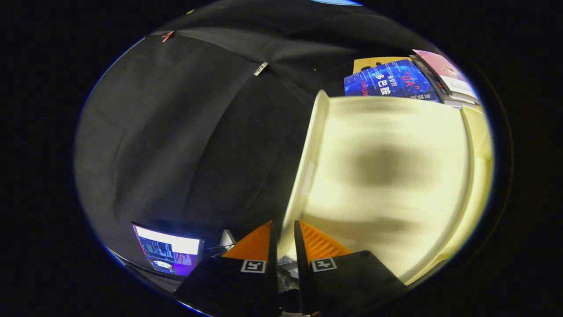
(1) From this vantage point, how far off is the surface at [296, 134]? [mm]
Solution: 746 mm or so.
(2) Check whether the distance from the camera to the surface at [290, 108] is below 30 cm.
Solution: No
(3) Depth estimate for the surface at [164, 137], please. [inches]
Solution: Roughly 16.2 in from the viewpoint.
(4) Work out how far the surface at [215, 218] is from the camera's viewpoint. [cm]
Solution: The depth is 58.2 cm.
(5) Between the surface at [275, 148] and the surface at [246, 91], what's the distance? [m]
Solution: My estimate is 0.343 m.
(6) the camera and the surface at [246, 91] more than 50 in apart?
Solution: No
